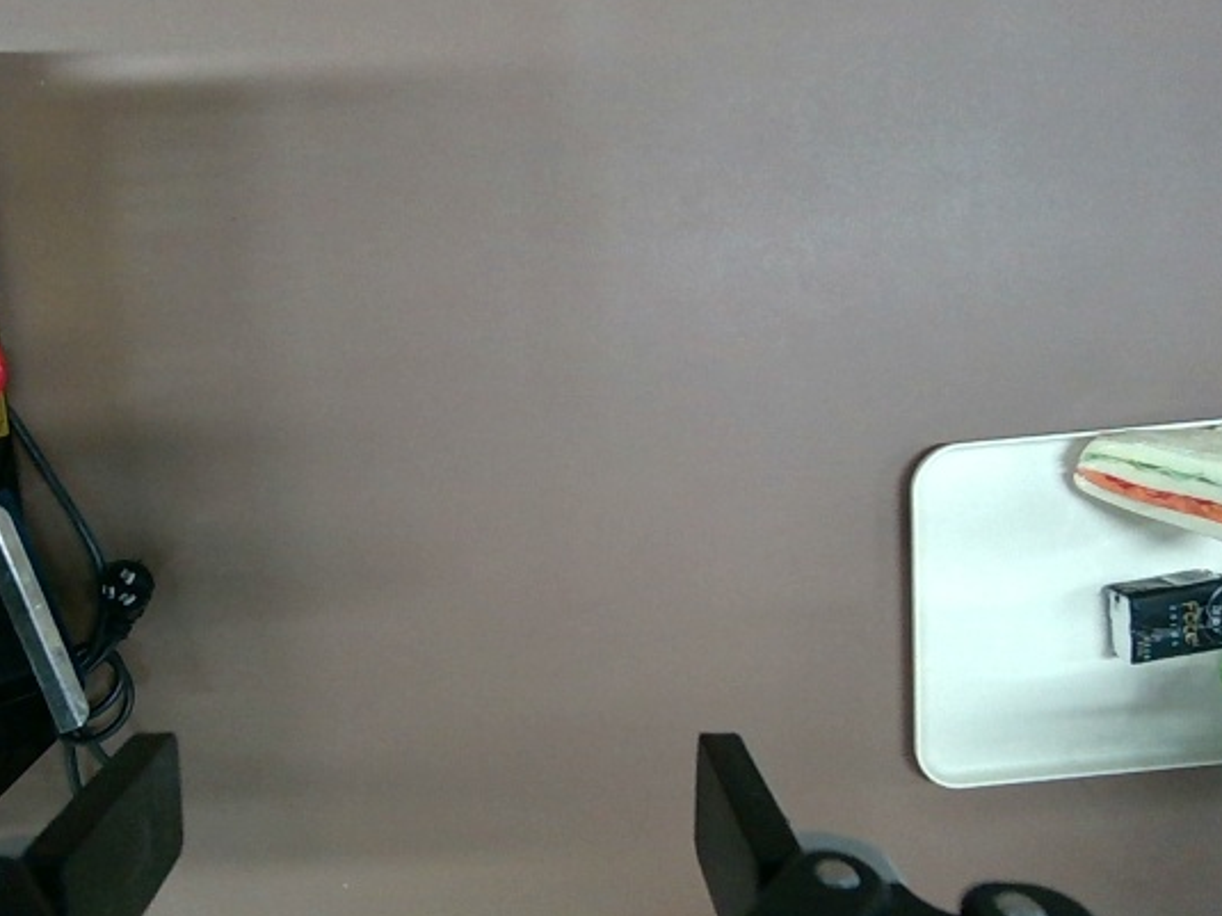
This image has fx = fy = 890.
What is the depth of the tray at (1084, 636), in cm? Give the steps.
Real size ≈ 25.6 cm
Opposite edges: (1081, 432), (1087, 775)
Apparent size = √((1087 − 1081)² + (775 − 432)²) = 343 px
Distance from the camera = focal length × real size ÷ apparent size = 890 × 25.6 ÷ 343 = 66.4 cm
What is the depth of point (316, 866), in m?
0.640
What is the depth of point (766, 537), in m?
0.616
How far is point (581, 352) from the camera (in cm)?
59.2
